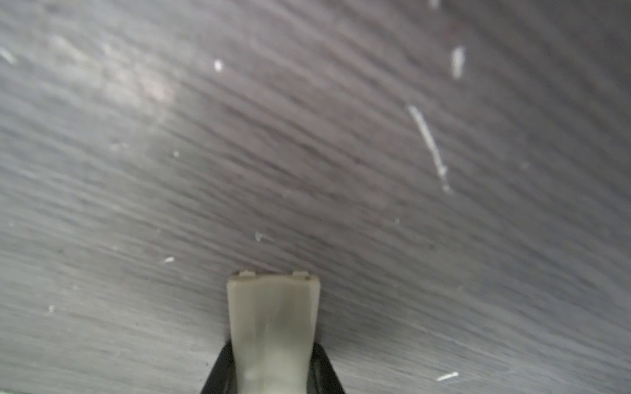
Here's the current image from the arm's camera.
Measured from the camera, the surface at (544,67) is 2 in away.
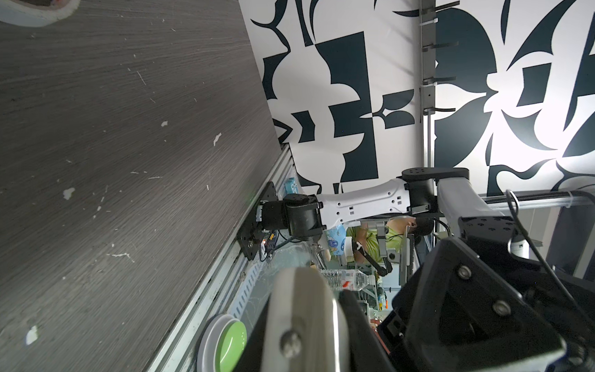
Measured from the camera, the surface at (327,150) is 31 in away.
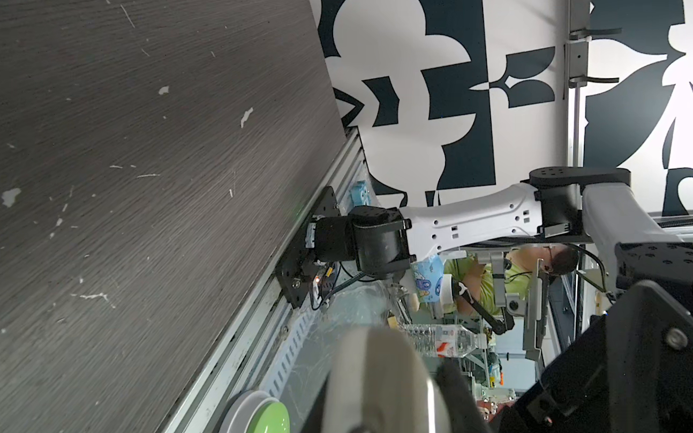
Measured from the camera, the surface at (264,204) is 18 in away.
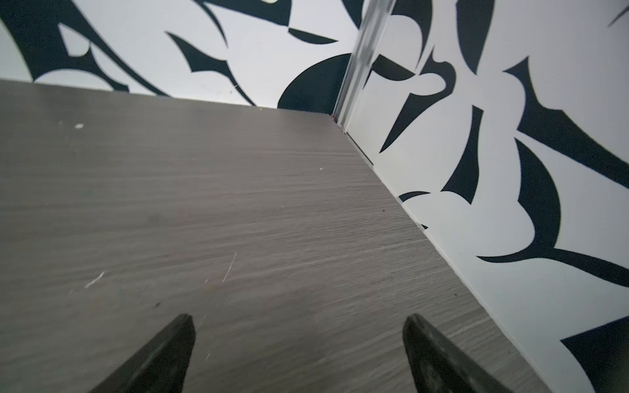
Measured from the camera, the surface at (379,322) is 7 in away.
